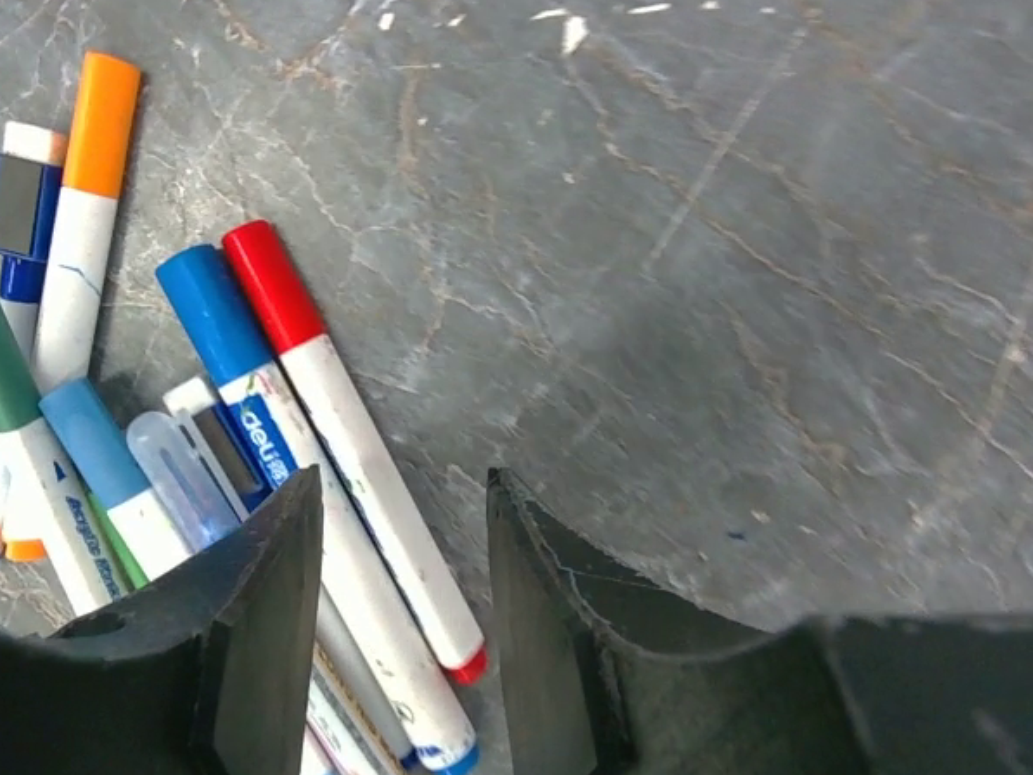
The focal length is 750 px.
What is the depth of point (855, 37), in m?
0.164
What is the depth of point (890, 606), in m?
0.185
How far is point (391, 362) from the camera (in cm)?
18.2
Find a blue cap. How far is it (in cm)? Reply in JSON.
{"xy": [199, 288], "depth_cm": 16.8}
